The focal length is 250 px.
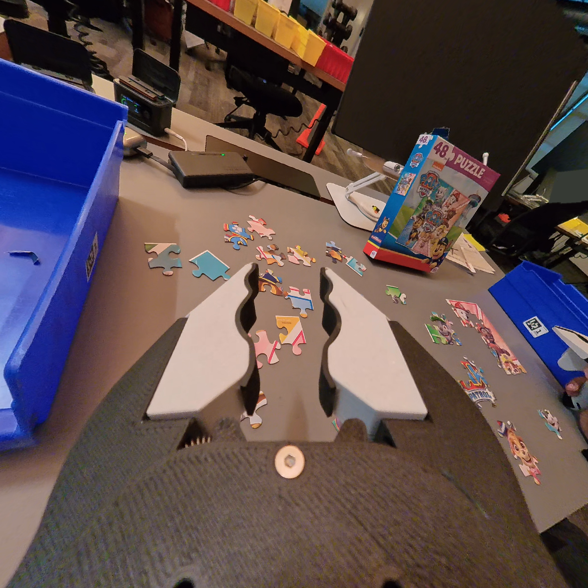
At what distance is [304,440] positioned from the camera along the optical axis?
0.234m

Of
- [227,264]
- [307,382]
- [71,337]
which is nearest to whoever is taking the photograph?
[71,337]

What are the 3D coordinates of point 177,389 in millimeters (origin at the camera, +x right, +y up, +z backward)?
(-32, -26, -68)

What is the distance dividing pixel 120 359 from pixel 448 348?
0.466m

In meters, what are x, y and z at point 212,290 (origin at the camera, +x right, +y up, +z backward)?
(-0.096, 0.004, -0.290)

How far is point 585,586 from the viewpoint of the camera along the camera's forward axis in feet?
0.791

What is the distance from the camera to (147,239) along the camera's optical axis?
0.964 ft

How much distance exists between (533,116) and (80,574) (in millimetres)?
777

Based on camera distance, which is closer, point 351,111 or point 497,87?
point 351,111

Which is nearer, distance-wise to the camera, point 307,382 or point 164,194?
point 307,382

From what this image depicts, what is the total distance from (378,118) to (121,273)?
0.436m

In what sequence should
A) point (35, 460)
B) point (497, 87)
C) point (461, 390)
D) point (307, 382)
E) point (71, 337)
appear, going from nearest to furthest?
point (461, 390), point (35, 460), point (71, 337), point (307, 382), point (497, 87)

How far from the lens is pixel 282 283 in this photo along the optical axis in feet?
1.135

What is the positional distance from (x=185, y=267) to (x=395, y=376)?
0.277 m

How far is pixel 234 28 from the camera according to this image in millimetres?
1157

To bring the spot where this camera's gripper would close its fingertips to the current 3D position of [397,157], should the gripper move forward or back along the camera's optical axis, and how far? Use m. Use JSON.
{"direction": "forward", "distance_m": 0.290}

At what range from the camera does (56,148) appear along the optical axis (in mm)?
262

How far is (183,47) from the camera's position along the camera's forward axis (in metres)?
3.045

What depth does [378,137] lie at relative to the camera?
0.415 meters

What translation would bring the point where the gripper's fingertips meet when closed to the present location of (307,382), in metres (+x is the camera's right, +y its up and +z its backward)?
(0.015, -0.112, -0.119)

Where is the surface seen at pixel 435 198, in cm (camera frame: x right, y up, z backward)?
(25.2, 17.0, -44.1)

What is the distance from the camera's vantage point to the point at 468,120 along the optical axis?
1.469ft

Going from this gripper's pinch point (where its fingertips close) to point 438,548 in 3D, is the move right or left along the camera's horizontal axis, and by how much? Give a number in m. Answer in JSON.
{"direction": "right", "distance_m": 0.023}

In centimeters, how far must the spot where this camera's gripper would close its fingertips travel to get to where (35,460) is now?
20.3

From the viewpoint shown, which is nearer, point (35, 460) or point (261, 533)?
point (261, 533)

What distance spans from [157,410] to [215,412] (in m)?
0.014

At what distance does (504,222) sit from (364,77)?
114.13 inches
